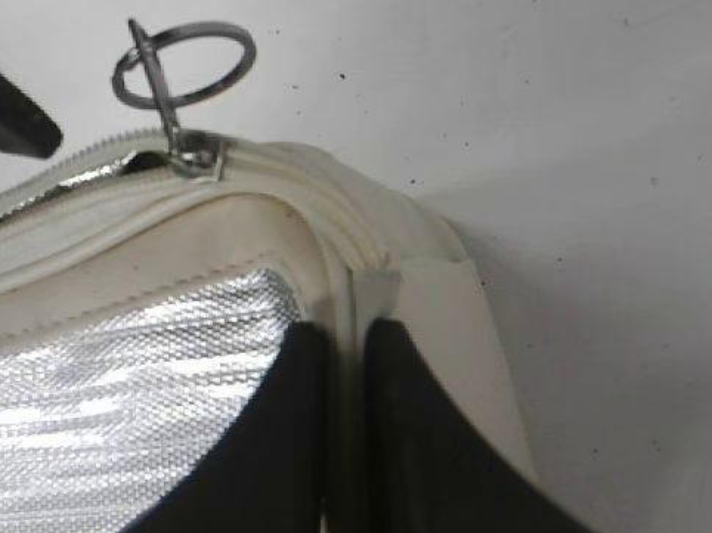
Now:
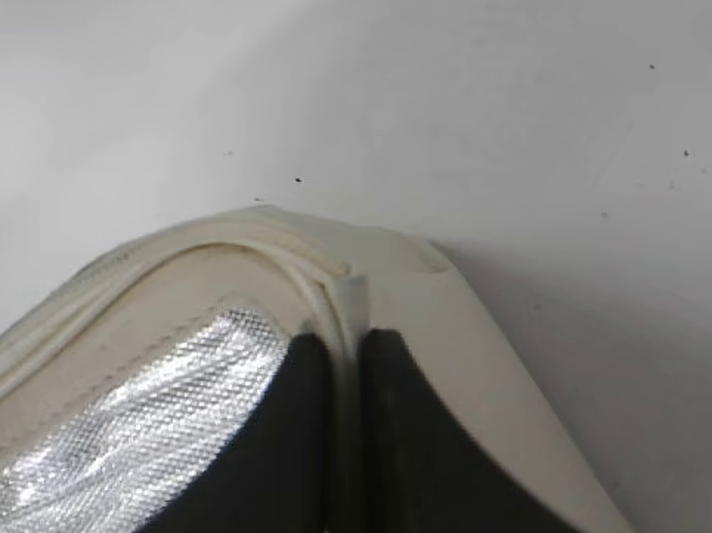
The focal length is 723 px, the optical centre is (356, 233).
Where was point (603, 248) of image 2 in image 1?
[678, 249]
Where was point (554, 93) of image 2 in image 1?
[674, 71]
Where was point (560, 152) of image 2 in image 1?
[661, 136]
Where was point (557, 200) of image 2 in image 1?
[643, 186]
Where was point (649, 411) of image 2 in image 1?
[677, 427]
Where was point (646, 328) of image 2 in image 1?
[699, 343]
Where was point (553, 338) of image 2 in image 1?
[596, 328]
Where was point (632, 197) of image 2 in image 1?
out of view
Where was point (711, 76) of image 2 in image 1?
out of view
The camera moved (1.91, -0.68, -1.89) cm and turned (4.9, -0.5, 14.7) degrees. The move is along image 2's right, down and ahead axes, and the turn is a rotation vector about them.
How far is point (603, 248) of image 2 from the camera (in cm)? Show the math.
Same point in image 1: (678, 249)
Lens distortion: small
With the camera's turn undone = (678, 249) rotated by (-4.9, 0.5, -14.7) degrees = (687, 227)
Shift in x = 687 − 603 = 84 px
Pixels from centre = 687 − 356 = 331 px
Depth = (focal length × move right − pixels from centre × move ahead) ÷ shift = (723 × 1.91 − 331 × (-1.89)) ÷ 84 = (1380.93 − (-625.59)) ÷ 84 = 2006.52 ÷ 84 = 23.9 cm
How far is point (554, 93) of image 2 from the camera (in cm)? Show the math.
Same point in image 1: (674, 71)
Lens distortion: small
With the camera's turn undone = (674, 71) rotated by (-4.9, 0.5, -14.7) degrees = (632, 59)
Shift in x = 632 − 554 = 78 px
Pixels from centre = 632 − 356 = 276 px
Depth = (focal length × move right − pixels from centre × move ahead) ÷ shift = (723 × 1.91 − 276 × (-1.89)) ÷ 78 = (1380.93 − (-521.64)) ÷ 78 = 1902.57 ÷ 78 = 24.4 cm
